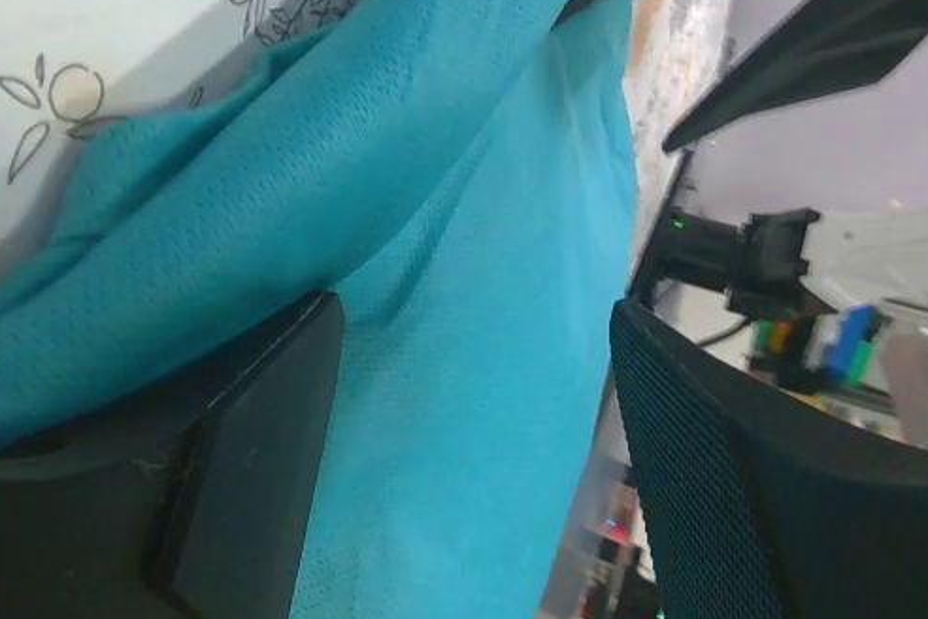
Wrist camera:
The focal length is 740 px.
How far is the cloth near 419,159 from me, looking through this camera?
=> Approx. 14.3cm
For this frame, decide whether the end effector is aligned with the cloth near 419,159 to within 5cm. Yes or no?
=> Yes
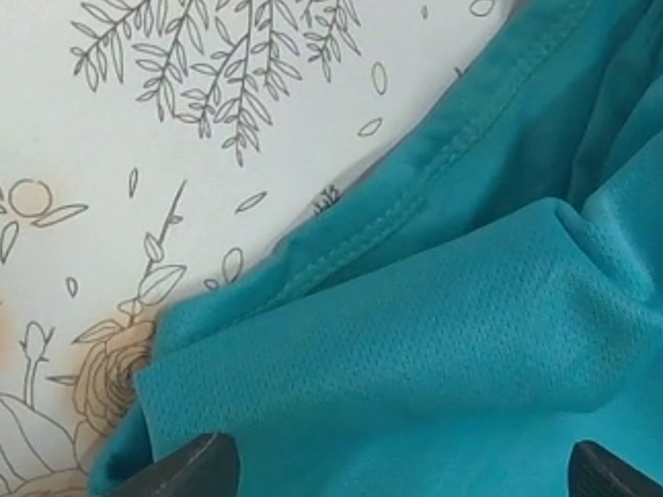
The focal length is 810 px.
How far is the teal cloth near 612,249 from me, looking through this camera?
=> Approx. 15.9cm
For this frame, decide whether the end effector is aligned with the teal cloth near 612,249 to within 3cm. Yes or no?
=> No
